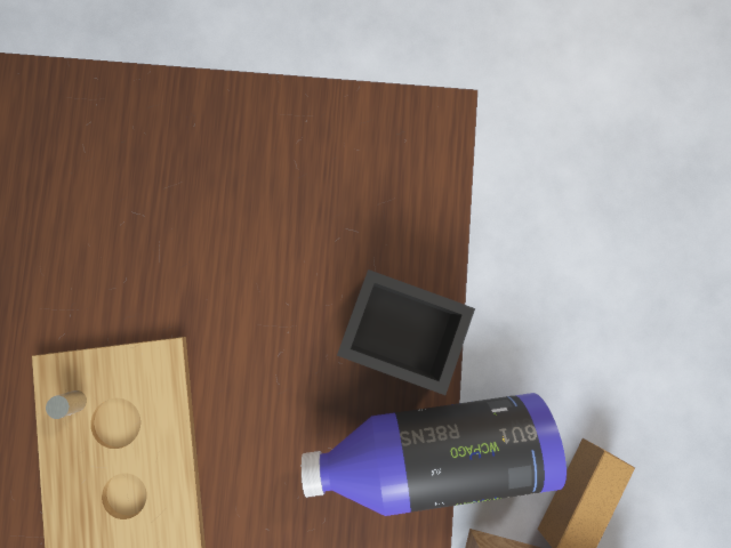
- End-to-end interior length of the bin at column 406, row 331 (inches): 2.7
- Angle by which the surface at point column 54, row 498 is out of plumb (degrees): 90
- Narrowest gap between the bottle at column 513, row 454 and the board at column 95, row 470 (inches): 3.6
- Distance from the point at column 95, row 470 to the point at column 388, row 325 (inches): 10.3
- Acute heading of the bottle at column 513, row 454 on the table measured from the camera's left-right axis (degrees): 8
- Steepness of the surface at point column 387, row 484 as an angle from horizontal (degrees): 5
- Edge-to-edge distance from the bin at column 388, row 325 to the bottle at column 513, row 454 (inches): 0.5
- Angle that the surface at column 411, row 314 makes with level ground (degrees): 0
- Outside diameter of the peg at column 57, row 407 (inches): 0.7
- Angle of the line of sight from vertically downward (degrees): 4
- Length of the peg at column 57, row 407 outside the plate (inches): 0.9
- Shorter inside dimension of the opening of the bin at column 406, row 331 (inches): 2.0
